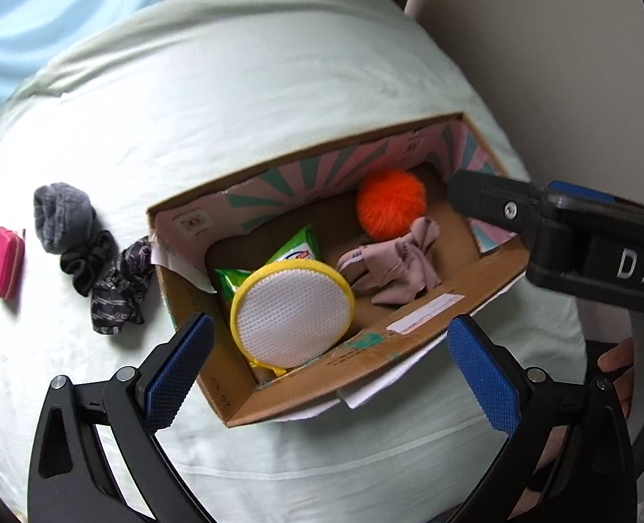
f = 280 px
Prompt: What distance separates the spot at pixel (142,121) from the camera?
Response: About 29.9 centimetres.

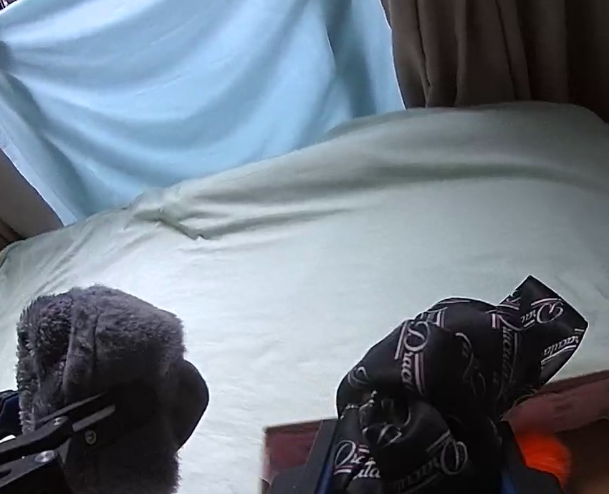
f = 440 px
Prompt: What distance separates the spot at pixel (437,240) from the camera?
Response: About 54.7 centimetres.

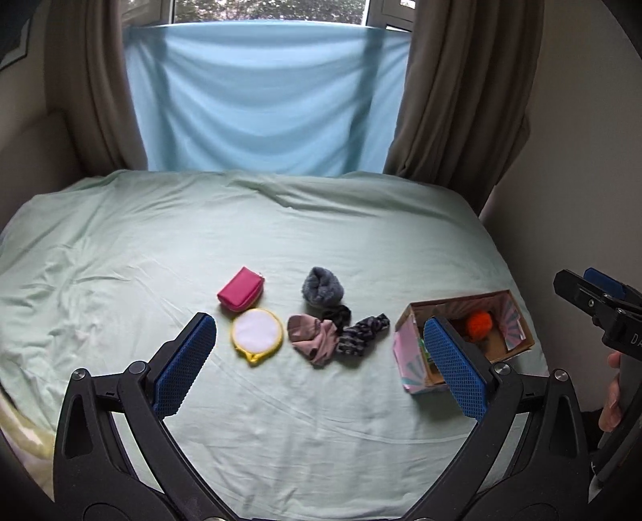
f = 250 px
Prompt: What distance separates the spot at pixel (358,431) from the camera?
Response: About 35.2 centimetres.

